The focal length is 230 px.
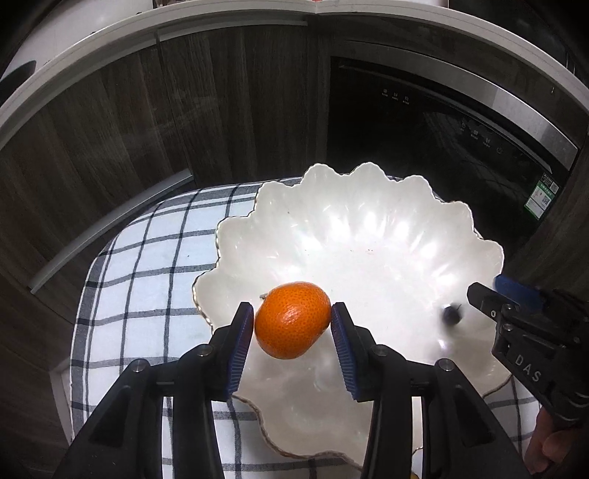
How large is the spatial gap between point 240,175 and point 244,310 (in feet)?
1.759

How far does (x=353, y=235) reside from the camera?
0.829 ft

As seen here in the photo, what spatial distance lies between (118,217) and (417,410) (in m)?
0.610

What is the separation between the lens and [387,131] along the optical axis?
445 millimetres

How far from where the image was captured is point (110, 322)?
0.193m

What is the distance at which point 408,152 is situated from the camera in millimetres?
434

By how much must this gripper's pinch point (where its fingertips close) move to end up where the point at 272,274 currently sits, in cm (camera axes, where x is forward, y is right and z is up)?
(9.1, -1.9, 1.2)

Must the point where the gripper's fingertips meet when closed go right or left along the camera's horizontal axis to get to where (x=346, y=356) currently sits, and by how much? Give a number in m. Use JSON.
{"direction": "right", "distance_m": 0.022}

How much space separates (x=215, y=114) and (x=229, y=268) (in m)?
0.408

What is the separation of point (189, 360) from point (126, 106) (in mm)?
466

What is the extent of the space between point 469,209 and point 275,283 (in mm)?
227

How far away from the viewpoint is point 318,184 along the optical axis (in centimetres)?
24.0

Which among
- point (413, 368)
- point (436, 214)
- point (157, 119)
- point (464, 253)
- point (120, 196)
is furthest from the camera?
point (120, 196)

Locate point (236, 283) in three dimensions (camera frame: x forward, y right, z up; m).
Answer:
(0.189, -0.047, -0.028)

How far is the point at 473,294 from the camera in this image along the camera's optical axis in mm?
137

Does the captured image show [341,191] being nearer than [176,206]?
Yes

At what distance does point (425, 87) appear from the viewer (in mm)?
298

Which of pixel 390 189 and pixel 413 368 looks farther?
pixel 390 189

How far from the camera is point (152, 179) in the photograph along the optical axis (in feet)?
1.381

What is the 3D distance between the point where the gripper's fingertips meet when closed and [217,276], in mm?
74

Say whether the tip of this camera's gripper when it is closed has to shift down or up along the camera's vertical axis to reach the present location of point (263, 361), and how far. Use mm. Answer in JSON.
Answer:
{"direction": "down", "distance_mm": 52}

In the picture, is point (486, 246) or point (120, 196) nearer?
point (486, 246)

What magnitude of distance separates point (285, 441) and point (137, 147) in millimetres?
515

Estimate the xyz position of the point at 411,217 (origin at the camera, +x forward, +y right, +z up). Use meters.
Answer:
(0.235, 0.138, 0.039)

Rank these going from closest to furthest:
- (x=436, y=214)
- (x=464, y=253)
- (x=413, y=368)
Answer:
(x=413, y=368) → (x=464, y=253) → (x=436, y=214)

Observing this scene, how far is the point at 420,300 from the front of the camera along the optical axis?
0.206 m

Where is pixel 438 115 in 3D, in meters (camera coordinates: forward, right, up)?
(0.316, 0.289, 0.267)
